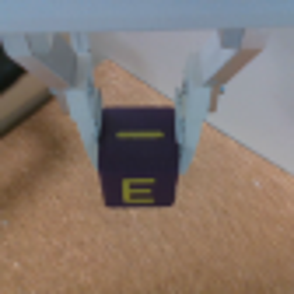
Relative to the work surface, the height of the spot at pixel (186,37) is 11.3 centimetres.
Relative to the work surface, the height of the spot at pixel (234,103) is 6.3 centimetres.
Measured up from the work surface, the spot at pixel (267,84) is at 11.4 centimetres.
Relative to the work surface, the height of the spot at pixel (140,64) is 3.0 centimetres.
